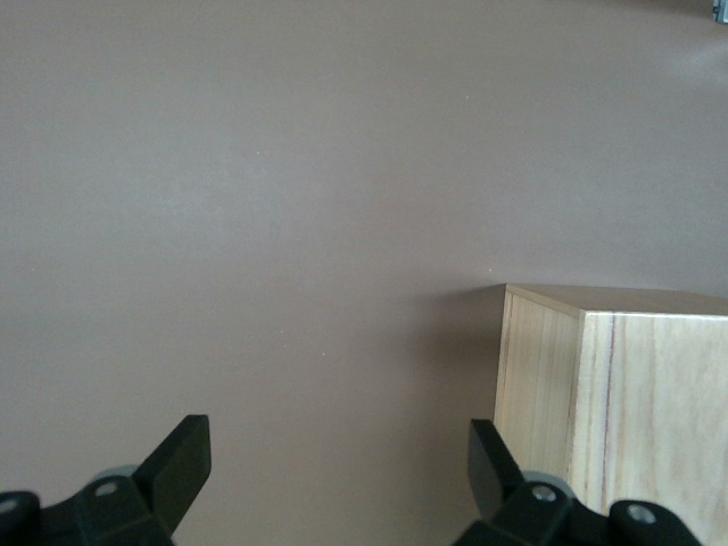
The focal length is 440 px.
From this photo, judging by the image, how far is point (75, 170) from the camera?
58.3 cm

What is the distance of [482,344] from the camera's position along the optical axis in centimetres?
62.7

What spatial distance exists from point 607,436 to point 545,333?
12.0 cm

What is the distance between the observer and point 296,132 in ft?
1.935

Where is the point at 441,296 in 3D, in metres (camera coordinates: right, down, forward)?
(0.104, 0.026, 0.618)

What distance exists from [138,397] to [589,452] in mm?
570

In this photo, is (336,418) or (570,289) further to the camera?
(336,418)

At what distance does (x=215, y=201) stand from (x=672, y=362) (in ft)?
1.829

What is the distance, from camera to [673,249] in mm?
626

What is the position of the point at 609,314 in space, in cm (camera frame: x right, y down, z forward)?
(22.5, 3.4, 40.8)

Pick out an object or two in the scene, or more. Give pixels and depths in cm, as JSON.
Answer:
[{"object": "box", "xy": [620, 421], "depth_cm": 41.8}]

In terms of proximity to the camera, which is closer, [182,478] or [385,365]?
[182,478]

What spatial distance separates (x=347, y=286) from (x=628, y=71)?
486mm

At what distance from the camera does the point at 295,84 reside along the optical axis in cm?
58.4

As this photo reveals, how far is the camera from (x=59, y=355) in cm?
60.5

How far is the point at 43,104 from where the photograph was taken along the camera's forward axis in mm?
574

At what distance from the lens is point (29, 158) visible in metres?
0.579
